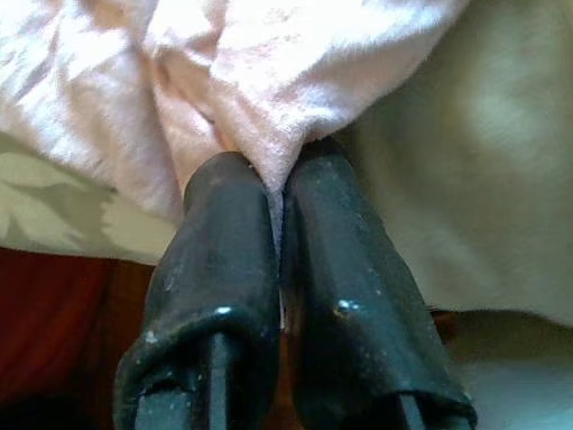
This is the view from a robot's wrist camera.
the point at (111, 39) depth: 10 centimeters
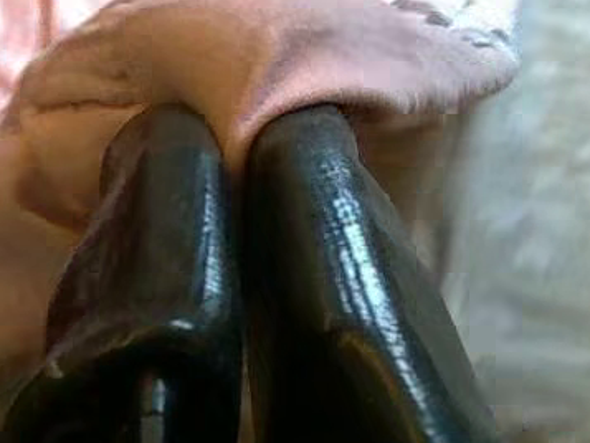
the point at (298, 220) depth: 6 centimeters
